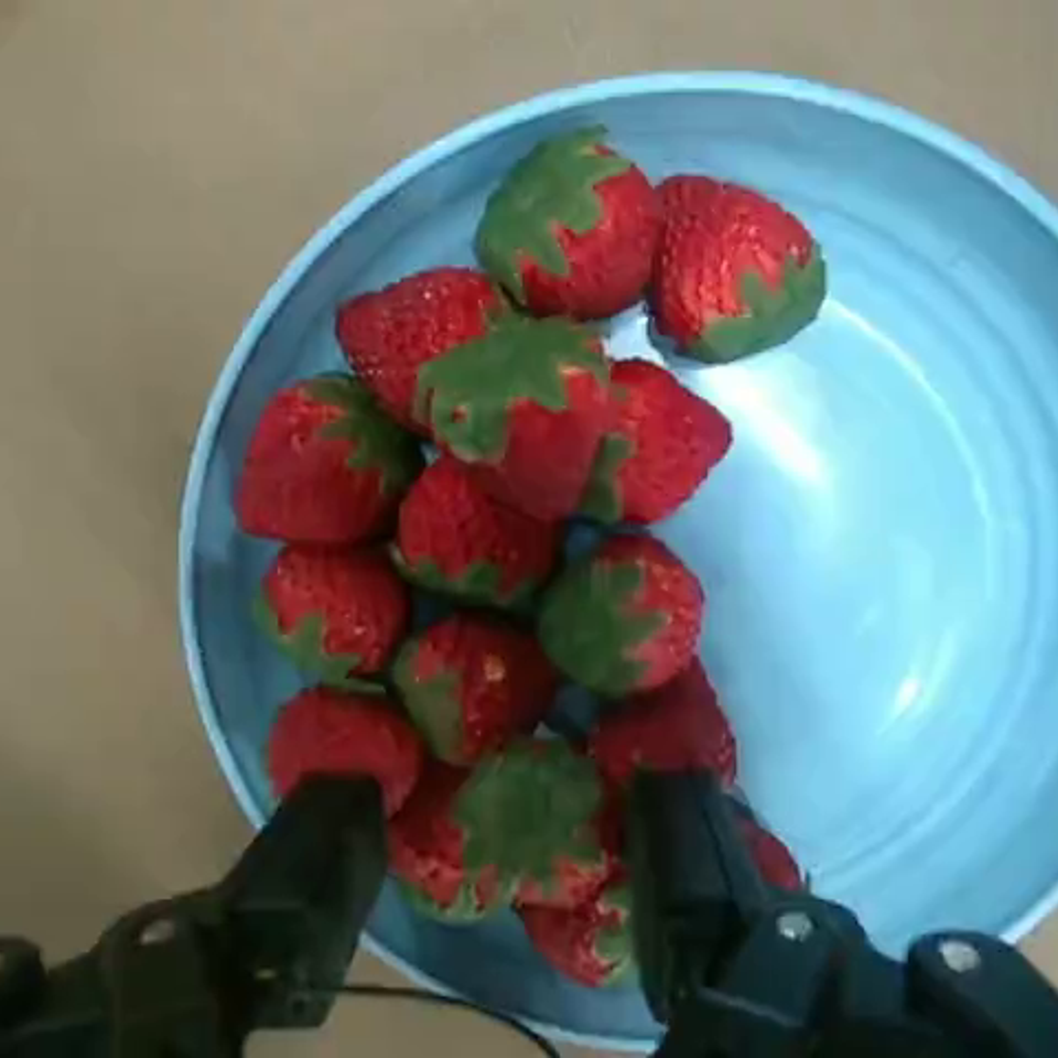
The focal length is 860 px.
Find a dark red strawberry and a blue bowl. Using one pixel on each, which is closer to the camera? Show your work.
Dark red strawberry: at (664, 439), depth ≈ 15.3 cm
Blue bowl: at (944, 541), depth ≈ 18.3 cm
Compare the depths: 15.3 < 18.3
Closer to the camera: dark red strawberry
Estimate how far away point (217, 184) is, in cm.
17.6
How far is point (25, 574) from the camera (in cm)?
19.6
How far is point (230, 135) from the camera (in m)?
0.174
